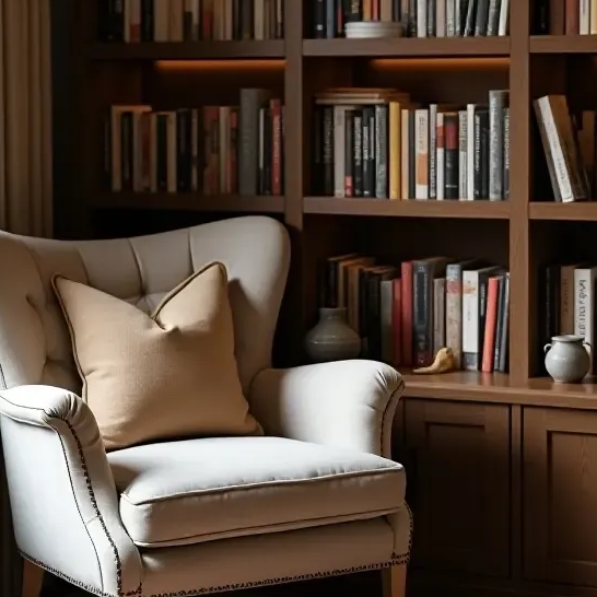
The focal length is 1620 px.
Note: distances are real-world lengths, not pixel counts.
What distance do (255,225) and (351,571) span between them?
98 centimetres

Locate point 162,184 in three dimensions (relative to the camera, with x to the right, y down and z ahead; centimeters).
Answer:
(-37, -31, 444)

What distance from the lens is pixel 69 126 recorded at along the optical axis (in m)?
4.47

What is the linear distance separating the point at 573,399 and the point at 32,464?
4.18 feet

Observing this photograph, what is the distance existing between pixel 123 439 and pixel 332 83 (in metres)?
1.23

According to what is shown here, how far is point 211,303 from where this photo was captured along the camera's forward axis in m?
3.91

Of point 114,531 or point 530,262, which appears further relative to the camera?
point 530,262

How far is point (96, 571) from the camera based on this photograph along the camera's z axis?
11.2ft

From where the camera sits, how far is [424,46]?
13.4ft

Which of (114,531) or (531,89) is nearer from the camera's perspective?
(114,531)

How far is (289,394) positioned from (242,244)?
0.42 meters

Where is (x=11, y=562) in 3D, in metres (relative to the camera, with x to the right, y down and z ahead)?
(-0.72, 0.66, 4.11)

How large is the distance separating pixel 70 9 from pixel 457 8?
109 cm

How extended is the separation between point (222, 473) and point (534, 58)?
1350 mm

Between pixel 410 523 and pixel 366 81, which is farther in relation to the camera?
pixel 366 81

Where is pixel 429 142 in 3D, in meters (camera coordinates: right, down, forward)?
(0.34, -0.40, 4.16)

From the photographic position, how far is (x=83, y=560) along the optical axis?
3.46 metres

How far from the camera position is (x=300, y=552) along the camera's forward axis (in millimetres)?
3516

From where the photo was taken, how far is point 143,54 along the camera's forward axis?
4344 mm

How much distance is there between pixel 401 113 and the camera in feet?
13.7

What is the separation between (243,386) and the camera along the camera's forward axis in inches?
160
